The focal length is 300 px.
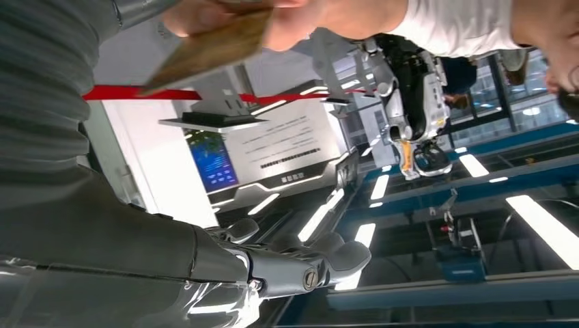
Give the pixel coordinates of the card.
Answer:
(205, 51)

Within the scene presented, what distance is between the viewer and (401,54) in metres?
1.82

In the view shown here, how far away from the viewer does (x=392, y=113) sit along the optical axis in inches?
69.70

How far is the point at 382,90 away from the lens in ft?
5.73

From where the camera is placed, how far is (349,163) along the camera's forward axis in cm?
524.8
